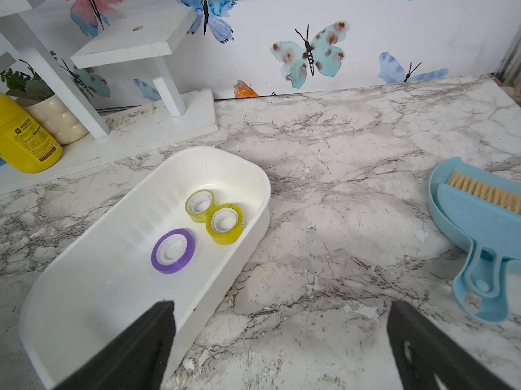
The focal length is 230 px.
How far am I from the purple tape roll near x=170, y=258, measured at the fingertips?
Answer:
roughly 0.230 metres
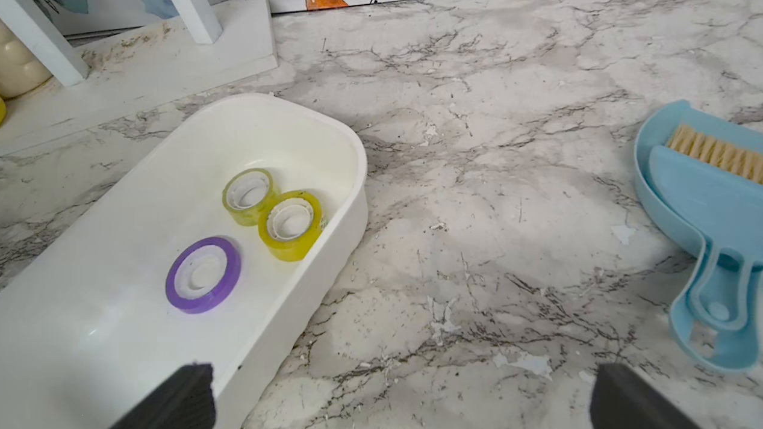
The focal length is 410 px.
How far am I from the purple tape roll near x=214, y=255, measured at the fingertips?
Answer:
roughly 0.246 metres
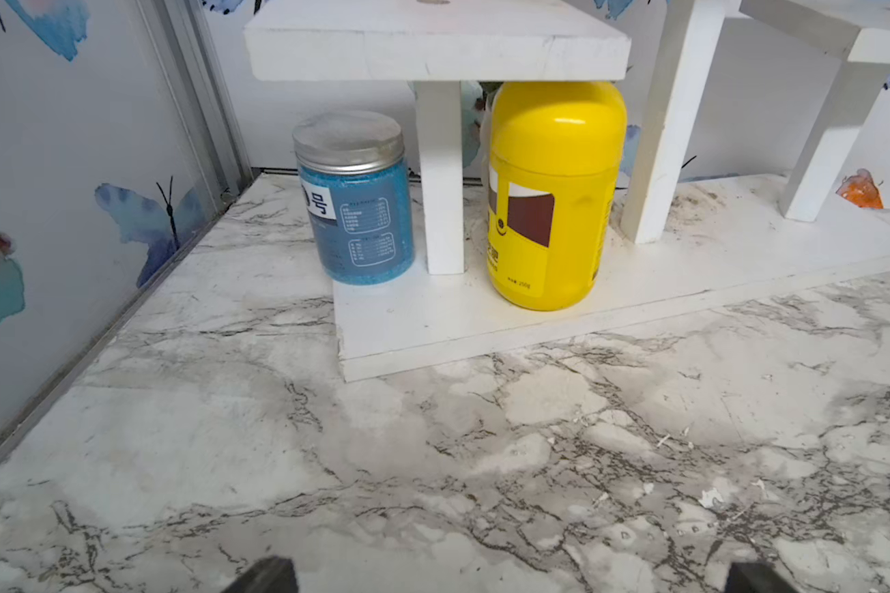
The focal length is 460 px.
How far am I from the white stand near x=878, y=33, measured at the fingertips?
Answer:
roughly 0.321 metres
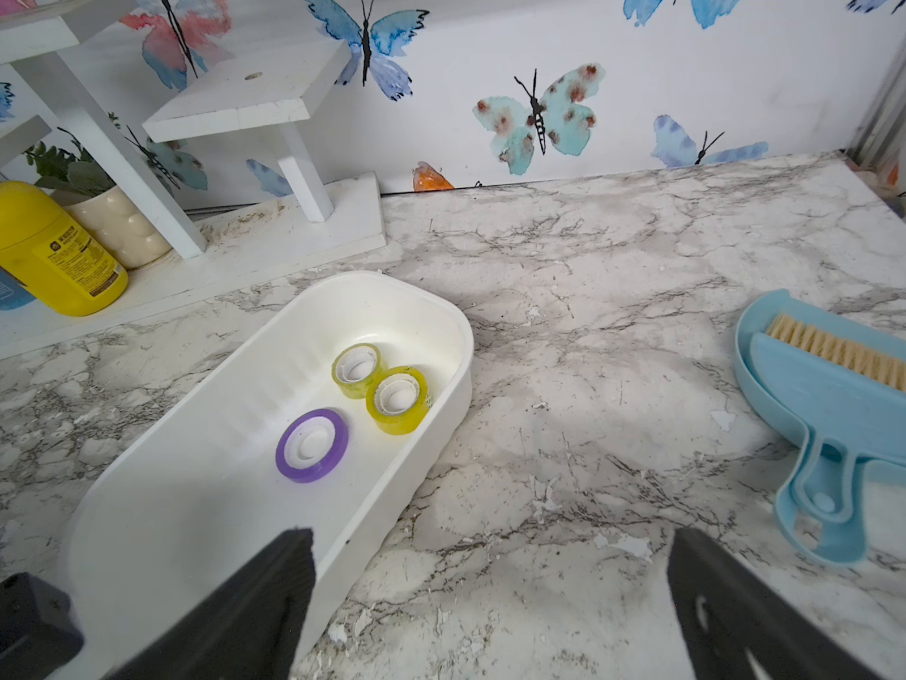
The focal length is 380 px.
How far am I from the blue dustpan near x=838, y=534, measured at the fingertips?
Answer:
roughly 0.202 metres
